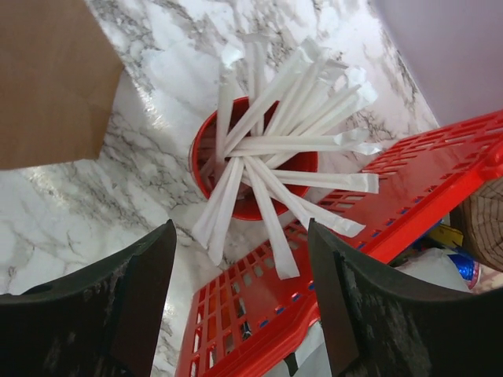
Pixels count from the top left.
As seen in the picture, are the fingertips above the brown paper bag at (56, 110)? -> no
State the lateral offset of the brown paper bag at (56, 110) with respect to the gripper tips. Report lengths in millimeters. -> 139 left
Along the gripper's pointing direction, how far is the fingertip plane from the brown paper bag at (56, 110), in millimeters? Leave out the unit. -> 111
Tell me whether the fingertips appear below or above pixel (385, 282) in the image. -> above
